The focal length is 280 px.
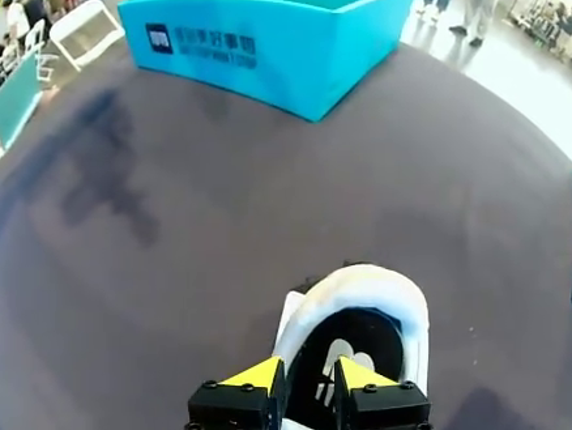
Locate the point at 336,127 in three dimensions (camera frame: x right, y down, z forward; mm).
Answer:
(55, -102, 302)

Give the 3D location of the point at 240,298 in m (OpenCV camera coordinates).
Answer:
(-0.038, 0.067, 0.216)

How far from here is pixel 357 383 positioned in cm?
7.6

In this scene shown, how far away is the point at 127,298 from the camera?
0.216 meters

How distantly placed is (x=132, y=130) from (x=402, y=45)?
479mm

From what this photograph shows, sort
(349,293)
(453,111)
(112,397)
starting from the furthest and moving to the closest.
1. (453,111)
2. (112,397)
3. (349,293)

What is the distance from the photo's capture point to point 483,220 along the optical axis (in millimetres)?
248

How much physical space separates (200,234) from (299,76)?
18.5 cm

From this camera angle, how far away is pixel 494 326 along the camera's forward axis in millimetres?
195

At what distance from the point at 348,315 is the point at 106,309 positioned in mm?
224

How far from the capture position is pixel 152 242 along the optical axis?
241 mm

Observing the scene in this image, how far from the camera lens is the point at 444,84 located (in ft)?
1.193

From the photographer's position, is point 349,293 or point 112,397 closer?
point 349,293

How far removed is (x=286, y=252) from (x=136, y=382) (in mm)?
180

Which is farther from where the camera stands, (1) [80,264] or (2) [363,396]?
(1) [80,264]

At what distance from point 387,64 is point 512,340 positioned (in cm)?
42.1

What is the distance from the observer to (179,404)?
174 millimetres

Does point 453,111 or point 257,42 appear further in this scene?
point 453,111

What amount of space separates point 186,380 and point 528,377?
0.341 m

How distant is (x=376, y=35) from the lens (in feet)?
0.964

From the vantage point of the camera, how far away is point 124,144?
0.304 meters

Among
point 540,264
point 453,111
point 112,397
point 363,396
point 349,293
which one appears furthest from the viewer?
point 453,111

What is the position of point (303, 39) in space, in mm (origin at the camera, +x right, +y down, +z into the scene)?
(12, -165, 220)
